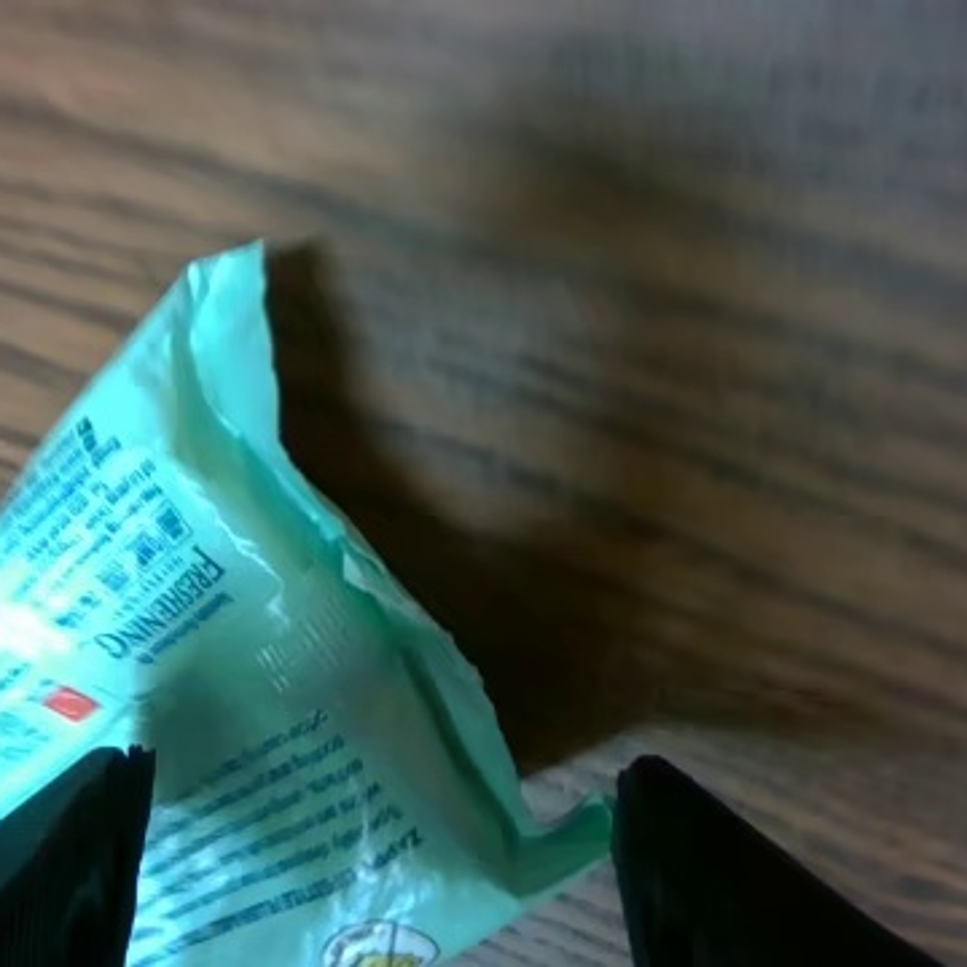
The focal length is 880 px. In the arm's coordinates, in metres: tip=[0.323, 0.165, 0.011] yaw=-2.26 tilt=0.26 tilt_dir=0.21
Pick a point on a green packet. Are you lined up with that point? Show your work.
Green packet: at (165, 659)
Where the gripper would land: (384, 795)
Gap right in the picture ≈ -0.025 m
Gap up in the picture ≈ 0.013 m
Picture right, in the arm's axes = (cos(yaw), sin(yaw)) = (cos(-2.26), sin(-2.26)) = (-0.636, -0.772)
Picture up, in the arm's axes = (-sin(yaw), cos(yaw)) = (0.772, -0.636)
Move = gap right × picture right + gap up × picture up = -0.025 × (-0.636, -0.772) + 0.013 × (0.772, -0.636) = (0.026, 0.011) m
Target = tip + move = (0.323, 0.165) + (0.026, 0.011) = (0.349, 0.176) m
Length of the move = √(0.026² + 0.011²) = 0.028 m
Lined up (within 0.02 m)? 0.028 ≥ 0.02, so no
